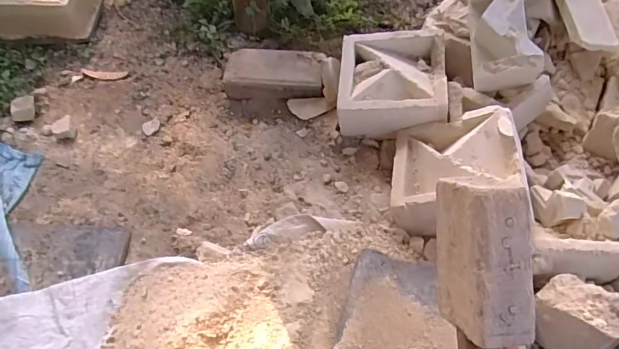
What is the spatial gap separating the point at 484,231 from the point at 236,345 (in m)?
0.40

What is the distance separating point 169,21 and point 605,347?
1149mm

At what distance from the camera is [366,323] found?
24.82 inches

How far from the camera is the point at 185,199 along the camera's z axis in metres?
0.85

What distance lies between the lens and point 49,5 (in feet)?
3.62

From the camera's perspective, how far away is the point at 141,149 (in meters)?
0.93

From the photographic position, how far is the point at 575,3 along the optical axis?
926mm

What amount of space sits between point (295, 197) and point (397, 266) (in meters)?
0.23

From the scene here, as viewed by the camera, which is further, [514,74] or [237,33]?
[237,33]

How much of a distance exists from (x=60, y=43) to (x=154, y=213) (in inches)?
23.80

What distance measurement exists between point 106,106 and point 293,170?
18.59 inches

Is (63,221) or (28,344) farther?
(63,221)

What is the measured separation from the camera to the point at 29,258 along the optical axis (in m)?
0.76

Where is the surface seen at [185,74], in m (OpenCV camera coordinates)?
(-0.288, -0.230, 1.052)

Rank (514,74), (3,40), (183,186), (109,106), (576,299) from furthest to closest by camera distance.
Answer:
(3,40) > (109,106) > (183,186) > (514,74) > (576,299)

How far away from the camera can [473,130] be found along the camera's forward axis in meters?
0.77

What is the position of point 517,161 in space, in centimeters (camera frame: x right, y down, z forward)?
(32.2, -2.1, 70.4)

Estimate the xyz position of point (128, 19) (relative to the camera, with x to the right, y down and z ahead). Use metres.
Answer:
(-0.481, -0.412, 1.210)

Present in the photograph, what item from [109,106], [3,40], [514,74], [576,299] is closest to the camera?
[576,299]

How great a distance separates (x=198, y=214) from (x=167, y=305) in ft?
0.62

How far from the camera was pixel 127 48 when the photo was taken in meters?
1.14

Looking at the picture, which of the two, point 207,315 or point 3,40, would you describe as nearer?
point 207,315

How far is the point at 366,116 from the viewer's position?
0.84 m
